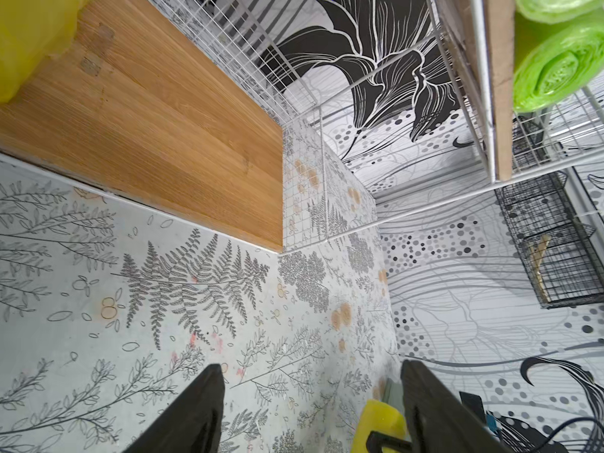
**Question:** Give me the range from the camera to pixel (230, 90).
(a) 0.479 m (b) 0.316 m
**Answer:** (b)

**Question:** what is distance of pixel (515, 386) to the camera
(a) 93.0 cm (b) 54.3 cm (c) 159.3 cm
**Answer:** (b)

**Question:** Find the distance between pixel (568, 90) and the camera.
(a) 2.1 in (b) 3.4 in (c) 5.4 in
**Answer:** (c)

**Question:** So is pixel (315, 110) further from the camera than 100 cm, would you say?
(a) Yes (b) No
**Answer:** (b)

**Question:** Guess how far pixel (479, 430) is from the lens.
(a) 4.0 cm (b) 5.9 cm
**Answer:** (b)

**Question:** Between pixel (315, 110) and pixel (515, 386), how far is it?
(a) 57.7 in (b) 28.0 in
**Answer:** (b)

